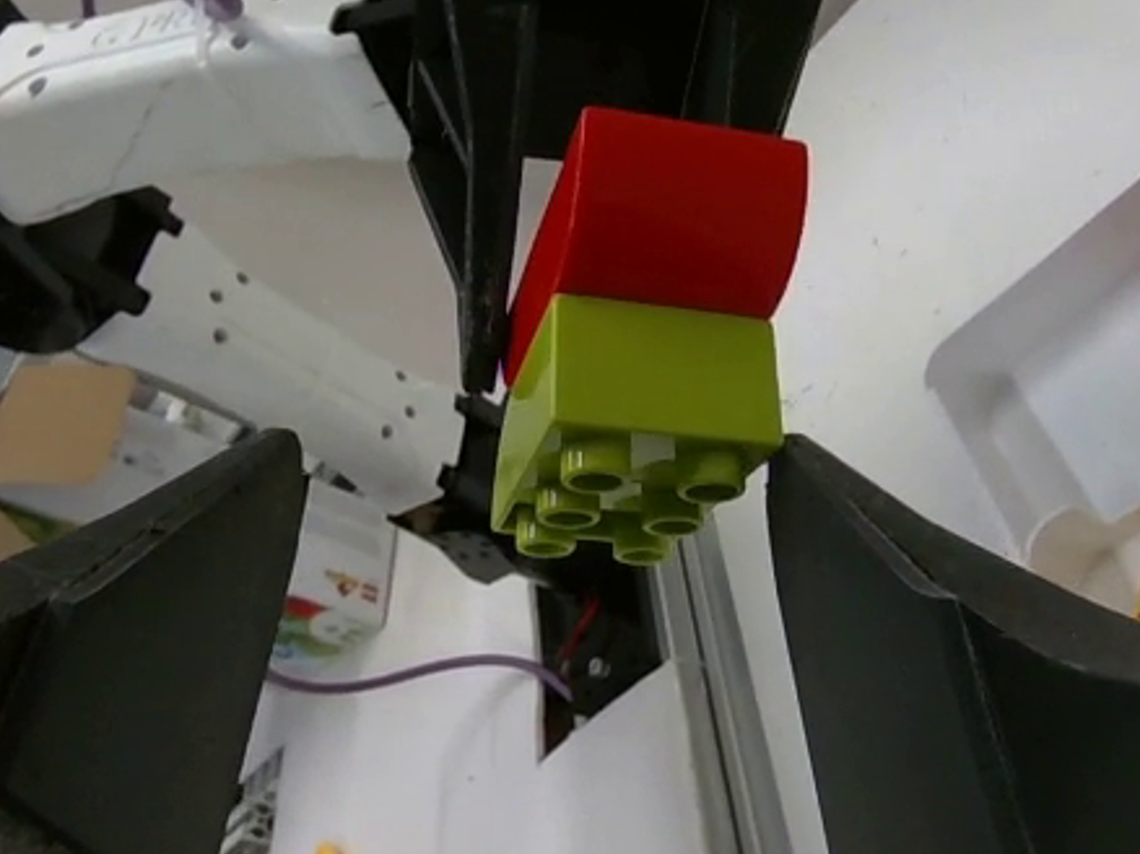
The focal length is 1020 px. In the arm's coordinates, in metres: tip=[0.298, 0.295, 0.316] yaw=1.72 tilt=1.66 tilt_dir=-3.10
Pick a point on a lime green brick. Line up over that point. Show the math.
Lime green brick: at (640, 419)
Spot straight below the gripper: (532, 451)
Offset right in the image: about 0.022 m
Offset up in the image: about -0.009 m (measured in the arm's xy plane; from this camera angle, the point appears above the landing spot)
Image right, in the arm's axes = (cos(yaw), sin(yaw)) = (cos(1.72), sin(1.72)) = (-0.149, 0.989)
Image up, in the arm's axes = (-sin(yaw), cos(yaw)) = (-0.989, -0.149)
Move = offset right * image right + offset up * image up = 0.022 * (-0.149, 0.989) + (-0.009) * (-0.989, -0.149) = (0.006, 0.023) m
New position = tip + move = (0.298, 0.295) + (0.006, 0.023) = (0.304, 0.318) m
Length of the move = sqrt(0.006^2 + 0.023^2) = 0.024 m
Lined up before the move (within 0.02 m)? 0.024 >= 0.02, so no
